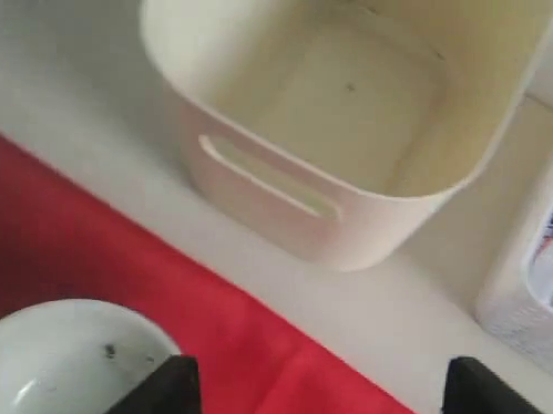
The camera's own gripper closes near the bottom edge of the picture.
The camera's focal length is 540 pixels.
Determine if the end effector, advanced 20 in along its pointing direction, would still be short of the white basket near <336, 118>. No
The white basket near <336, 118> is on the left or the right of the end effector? Right
